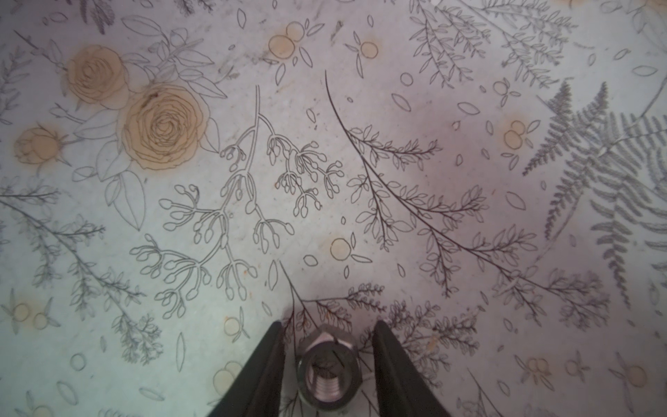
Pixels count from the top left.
Operator question: how far should I jog the arm left/right and up/down to center on the silver hex nut?
Answer: left 0.0 centimeters, then down 1.4 centimeters
